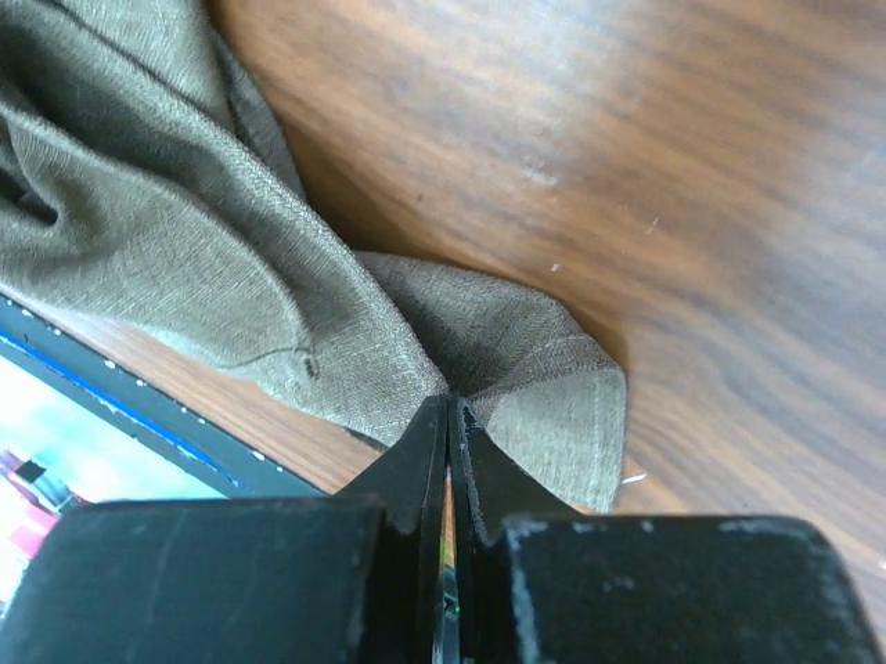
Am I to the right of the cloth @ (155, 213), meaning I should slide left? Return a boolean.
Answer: true
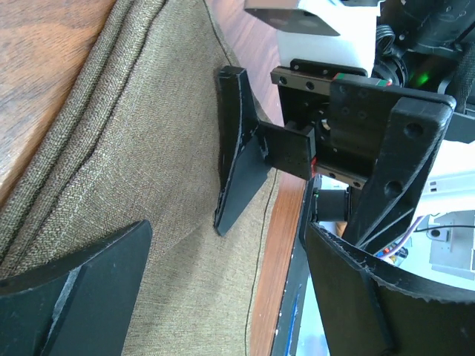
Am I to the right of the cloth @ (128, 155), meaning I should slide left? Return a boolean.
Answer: true
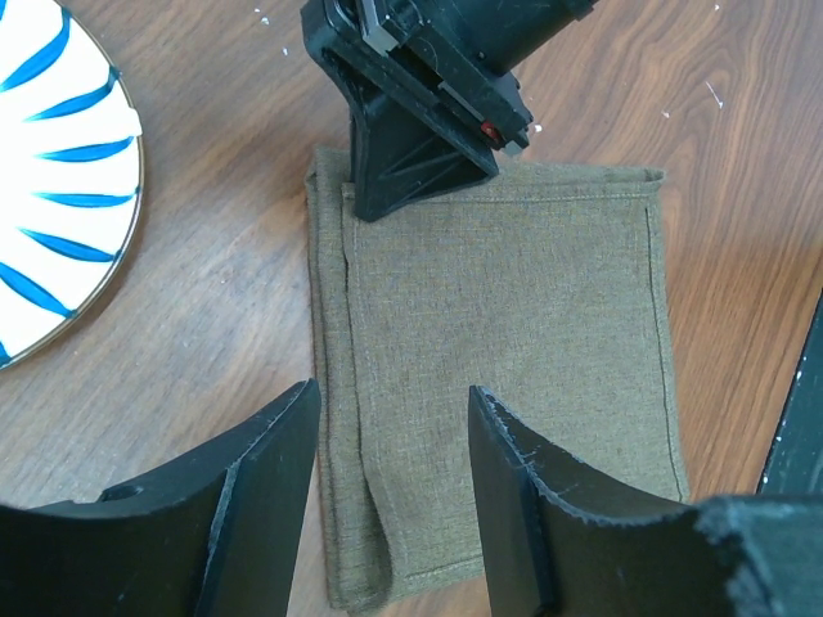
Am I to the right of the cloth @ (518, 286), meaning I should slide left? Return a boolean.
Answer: false
